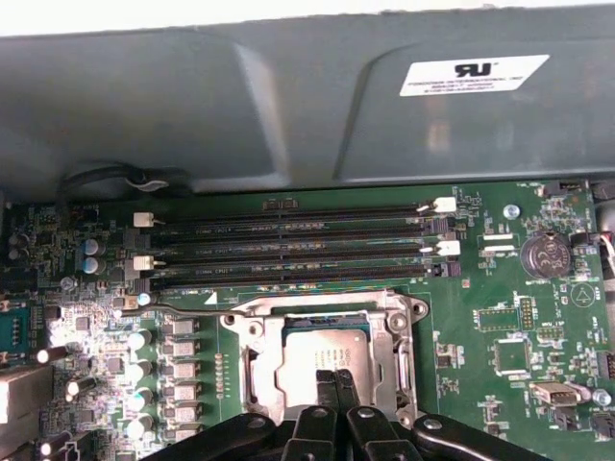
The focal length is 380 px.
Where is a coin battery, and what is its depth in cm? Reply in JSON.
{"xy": [545, 255], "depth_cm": 18.7}
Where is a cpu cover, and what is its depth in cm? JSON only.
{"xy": [258, 363], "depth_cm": 18.1}
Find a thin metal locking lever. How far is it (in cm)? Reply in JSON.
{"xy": [200, 312], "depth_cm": 18.4}
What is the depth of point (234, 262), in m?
0.19
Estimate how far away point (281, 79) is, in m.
0.09
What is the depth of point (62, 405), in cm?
18.6
